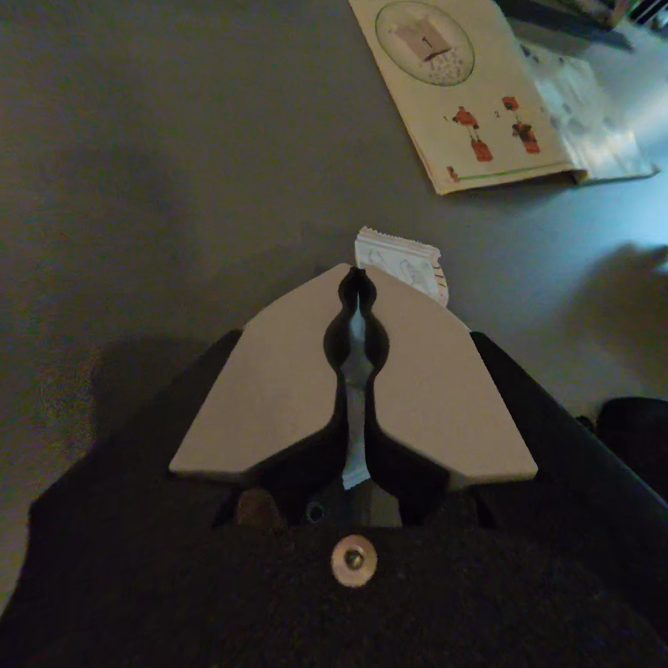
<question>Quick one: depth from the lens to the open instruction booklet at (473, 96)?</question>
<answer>Roughly 27.4 centimeters.</answer>
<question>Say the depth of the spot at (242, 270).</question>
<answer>Roughly 17.4 centimeters.</answer>
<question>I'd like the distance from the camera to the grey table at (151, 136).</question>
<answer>Roughly 17.3 centimeters.</answer>
